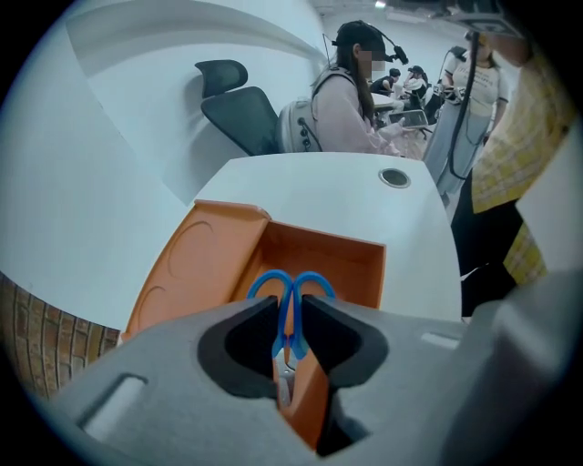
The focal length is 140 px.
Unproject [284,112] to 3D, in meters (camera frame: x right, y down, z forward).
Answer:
(-0.039, -0.542, 0.501)

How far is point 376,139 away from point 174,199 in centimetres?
73.0

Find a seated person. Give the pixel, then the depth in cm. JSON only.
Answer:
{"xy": [350, 109], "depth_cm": 38.9}

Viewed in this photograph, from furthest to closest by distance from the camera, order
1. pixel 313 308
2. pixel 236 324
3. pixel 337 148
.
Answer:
pixel 337 148, pixel 313 308, pixel 236 324

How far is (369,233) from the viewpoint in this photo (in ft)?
0.628

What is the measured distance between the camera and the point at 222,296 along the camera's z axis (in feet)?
0.414

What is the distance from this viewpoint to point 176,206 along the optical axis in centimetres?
31.3

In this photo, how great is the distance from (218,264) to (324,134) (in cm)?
57.1

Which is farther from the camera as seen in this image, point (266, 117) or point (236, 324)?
point (266, 117)

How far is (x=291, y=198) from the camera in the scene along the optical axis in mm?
265

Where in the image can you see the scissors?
(289, 289)

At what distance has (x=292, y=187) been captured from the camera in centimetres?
28.3

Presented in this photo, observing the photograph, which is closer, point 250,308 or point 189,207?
point 250,308

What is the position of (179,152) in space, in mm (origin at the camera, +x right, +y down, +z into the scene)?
(-450, -319, 407)

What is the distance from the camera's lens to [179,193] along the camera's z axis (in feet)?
1.480

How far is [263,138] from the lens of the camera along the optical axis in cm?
52.9

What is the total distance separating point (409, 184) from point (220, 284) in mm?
359

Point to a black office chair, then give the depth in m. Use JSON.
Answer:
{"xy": [241, 119], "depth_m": 0.450}

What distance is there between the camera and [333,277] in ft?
0.566

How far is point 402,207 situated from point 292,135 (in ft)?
1.697
